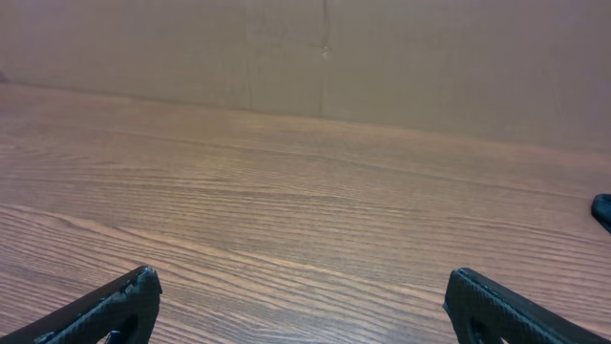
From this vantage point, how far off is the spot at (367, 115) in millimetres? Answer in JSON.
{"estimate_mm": 607}
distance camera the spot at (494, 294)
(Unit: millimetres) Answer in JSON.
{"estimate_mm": 74}
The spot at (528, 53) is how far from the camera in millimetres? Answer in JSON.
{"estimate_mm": 490}
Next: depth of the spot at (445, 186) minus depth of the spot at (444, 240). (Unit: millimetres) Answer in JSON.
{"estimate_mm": 90}
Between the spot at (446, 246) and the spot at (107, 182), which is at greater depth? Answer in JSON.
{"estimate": "spot at (107, 182)"}
